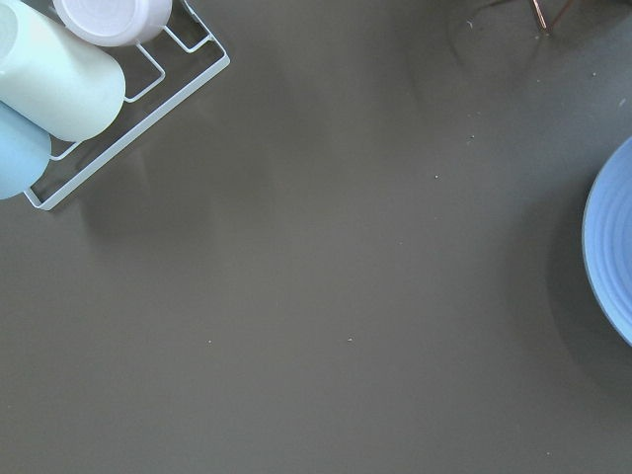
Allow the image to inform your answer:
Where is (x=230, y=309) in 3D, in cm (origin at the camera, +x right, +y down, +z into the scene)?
(-7.7, 6.3, 41.4)

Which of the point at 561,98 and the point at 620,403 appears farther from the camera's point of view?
the point at 561,98

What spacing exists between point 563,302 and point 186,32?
426mm

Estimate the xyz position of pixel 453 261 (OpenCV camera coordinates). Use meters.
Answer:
(0.120, 0.019, 0.401)

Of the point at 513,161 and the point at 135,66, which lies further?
the point at 135,66

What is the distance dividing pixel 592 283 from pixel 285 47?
13.26 inches

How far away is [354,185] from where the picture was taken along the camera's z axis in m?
0.416

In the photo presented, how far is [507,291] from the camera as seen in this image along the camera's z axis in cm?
39.4

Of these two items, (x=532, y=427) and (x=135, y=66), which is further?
(x=135, y=66)

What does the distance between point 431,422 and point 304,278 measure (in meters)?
0.162

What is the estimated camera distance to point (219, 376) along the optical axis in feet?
1.338

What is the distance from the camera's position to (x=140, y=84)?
0.442 meters

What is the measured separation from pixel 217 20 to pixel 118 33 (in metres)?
0.171

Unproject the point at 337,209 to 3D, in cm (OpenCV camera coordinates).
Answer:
(1.9, -2.7, 41.5)

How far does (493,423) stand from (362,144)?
10.43 inches

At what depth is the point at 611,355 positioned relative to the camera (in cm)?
38.1

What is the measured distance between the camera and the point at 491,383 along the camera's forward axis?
0.387m

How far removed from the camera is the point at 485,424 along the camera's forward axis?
1.259 ft

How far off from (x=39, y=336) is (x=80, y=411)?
8.0cm

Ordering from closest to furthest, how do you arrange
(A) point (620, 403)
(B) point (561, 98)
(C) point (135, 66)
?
(A) point (620, 403)
(B) point (561, 98)
(C) point (135, 66)

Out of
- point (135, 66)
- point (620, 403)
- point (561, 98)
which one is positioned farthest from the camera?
point (135, 66)

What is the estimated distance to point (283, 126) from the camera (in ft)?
1.406

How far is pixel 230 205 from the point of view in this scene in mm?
424
